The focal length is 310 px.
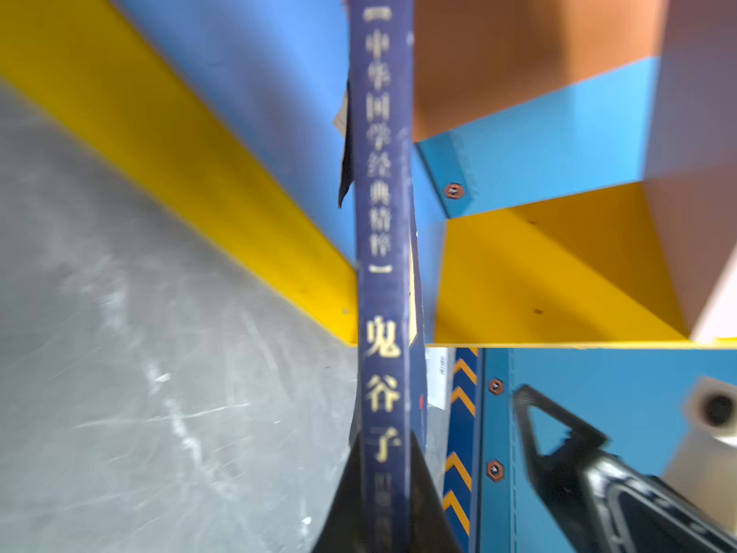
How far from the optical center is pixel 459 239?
0.456 metres

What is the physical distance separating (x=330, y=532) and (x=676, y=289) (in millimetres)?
374

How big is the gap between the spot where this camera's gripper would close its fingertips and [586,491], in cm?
12.6

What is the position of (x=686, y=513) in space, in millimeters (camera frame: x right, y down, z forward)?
(151, 105, 140)

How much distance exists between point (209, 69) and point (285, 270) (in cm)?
22.8

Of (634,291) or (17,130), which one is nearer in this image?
(17,130)

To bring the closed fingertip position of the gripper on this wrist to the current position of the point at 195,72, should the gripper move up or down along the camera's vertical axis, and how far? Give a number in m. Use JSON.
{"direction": "up", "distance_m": 0.151}

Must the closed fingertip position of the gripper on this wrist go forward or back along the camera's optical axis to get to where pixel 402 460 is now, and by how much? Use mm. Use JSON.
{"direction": "back", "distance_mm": 43}

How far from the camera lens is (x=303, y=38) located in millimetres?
243

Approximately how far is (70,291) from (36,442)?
0.091 metres

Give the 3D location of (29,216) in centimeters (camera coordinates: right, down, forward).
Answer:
(-22.3, -3.7, 21.7)

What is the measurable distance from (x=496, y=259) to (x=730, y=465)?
10.59 inches

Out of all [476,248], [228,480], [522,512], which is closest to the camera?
[228,480]

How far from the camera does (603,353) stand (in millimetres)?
773

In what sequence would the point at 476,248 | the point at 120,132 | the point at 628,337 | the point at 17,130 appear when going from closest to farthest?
the point at 17,130
the point at 120,132
the point at 628,337
the point at 476,248

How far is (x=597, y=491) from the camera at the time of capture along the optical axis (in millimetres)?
147

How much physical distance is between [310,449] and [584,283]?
0.375 meters

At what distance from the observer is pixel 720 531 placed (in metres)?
0.133

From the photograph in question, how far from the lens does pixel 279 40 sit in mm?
222

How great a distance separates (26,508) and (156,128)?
0.265m

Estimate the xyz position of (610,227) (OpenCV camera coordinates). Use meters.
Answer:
(0.284, -0.054, 0.346)

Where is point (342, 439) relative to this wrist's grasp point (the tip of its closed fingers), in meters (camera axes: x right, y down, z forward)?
(-0.041, 0.168, 0.355)

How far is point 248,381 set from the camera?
13.24 inches

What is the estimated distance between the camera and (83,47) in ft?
0.783

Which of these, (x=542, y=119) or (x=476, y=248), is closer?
(x=476, y=248)

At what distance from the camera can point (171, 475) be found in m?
0.271

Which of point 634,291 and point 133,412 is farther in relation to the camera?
point 634,291
